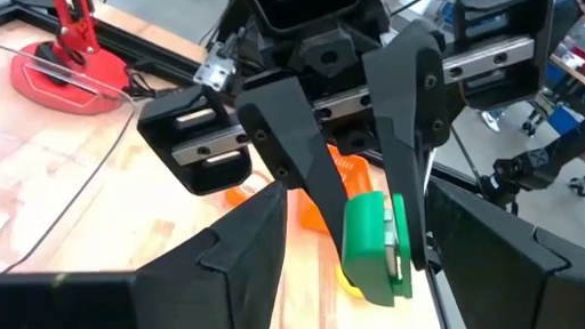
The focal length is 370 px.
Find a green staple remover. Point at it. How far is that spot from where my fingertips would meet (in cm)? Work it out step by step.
Where the fingertips would meet: pixel (356, 192), depth ≈ 11.0 cm
Green staple remover: pixel (376, 245), depth ≈ 8.7 cm
Forward = object depth - fingertip depth = 8.7 - 11.0 = -2.3 cm
Right of the fingertips ≈ 0.3 cm
Down from the fingertips ≈ 0.8 cm
Straight-line distance = √(forward² + right² + down²) = √((-2.3)² + 0.3² + 0.8²) = 2.5 cm
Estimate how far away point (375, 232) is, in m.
0.089
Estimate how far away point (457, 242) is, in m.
0.087
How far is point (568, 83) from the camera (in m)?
3.797
